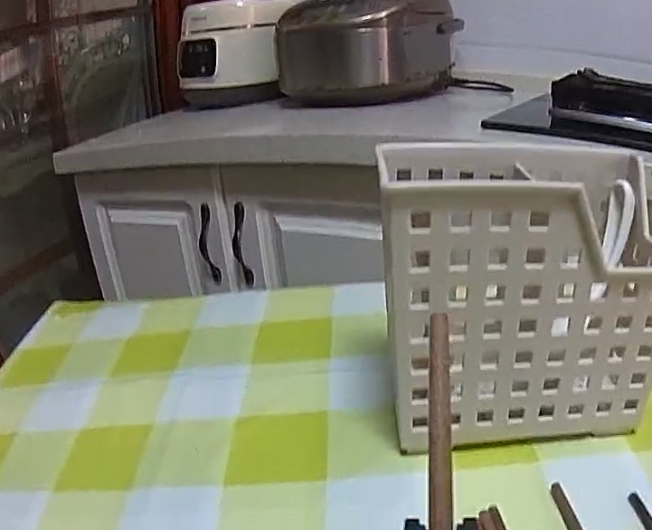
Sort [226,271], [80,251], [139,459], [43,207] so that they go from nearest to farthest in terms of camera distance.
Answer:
[139,459] → [226,271] → [43,207] → [80,251]

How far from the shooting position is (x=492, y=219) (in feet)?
0.75

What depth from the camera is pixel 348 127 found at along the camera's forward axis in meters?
0.71

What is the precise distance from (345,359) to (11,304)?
989mm

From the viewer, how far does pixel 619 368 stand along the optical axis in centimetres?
25.5

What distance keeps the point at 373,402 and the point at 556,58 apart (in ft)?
3.19

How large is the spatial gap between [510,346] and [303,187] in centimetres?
53.2

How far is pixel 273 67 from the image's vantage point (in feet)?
3.44

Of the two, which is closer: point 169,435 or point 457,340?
point 457,340

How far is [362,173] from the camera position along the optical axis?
0.69 m

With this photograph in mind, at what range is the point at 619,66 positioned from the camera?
0.97 metres

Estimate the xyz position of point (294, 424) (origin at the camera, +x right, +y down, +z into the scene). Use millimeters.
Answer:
(-20, 92, 319)

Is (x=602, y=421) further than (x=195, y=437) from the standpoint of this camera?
No

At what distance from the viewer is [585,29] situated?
976 mm

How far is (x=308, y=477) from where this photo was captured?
277 millimetres

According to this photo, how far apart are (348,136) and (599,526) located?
0.53m

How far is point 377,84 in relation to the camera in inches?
34.28

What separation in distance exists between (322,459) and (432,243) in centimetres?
13.5

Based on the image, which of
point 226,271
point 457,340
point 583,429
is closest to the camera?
point 457,340

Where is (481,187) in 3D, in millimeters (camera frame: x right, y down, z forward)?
(61, -33, 219)

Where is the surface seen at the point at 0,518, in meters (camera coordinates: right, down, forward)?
(-0.205, 0.132, 0.270)

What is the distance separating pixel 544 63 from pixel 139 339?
97.1cm

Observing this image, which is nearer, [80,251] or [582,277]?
[582,277]
